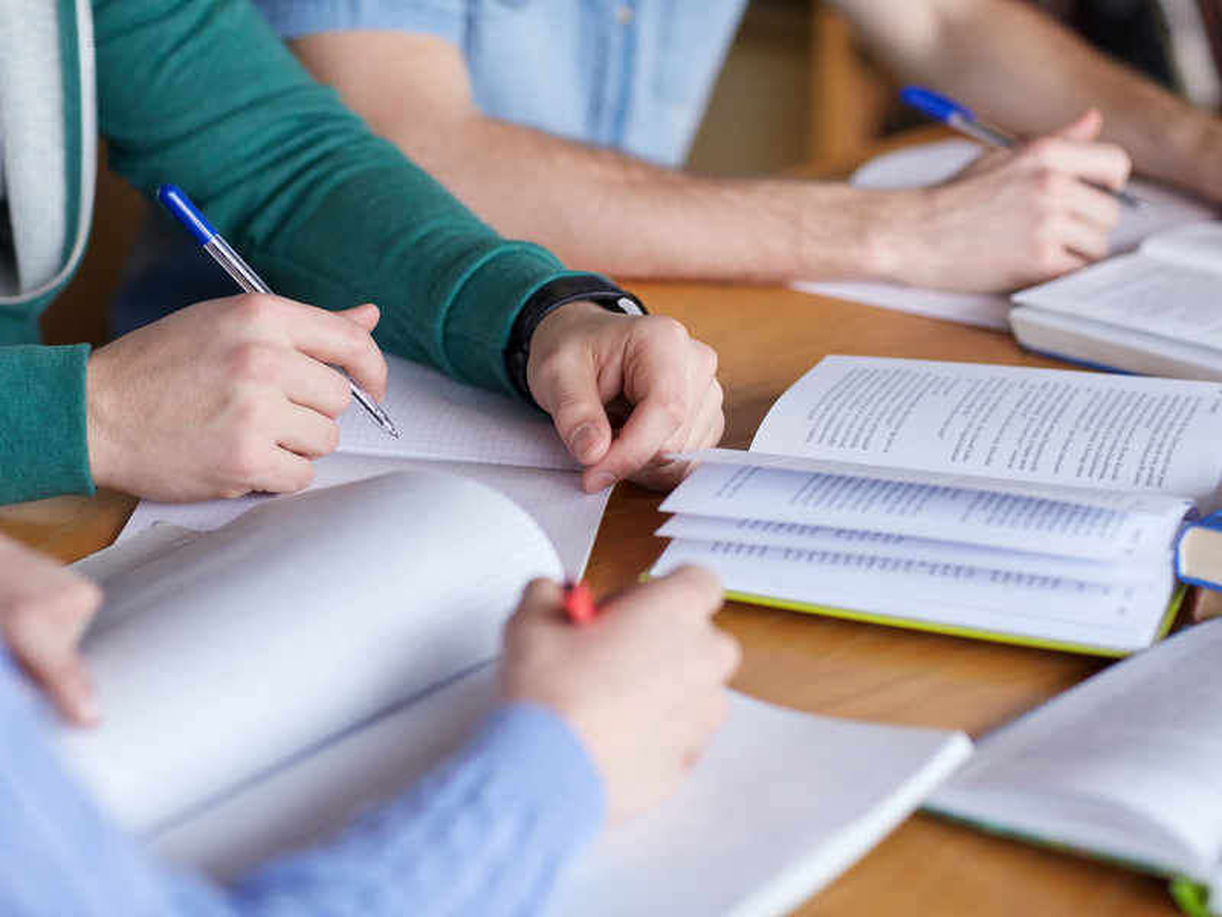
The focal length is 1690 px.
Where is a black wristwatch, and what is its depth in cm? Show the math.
Pixel: (553, 303)
Endpoints: (504, 353), (610, 281)
Size in pixels = √((610 − 504)² + (353 − 281)²) = 128 px
Physical size ≈ 5.1 cm
Distance = focal length × physical size ÷ size in pixels = 1690 × 5.1 ÷ 128 = 67.3 cm
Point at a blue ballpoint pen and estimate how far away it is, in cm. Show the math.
Pixel: (249, 280)
Endpoints: (161, 188), (396, 436)
Size in pixels = √((396 − 161)² + (436 − 188)²) = 342 px
Physical size ≈ 12.9 cm
Distance = focal length × physical size ÷ size in pixels = 1690 × 12.9 ÷ 342 = 63.7 cm
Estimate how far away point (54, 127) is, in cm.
73.6
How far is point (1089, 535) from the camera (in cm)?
54.2
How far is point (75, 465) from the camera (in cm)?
61.1
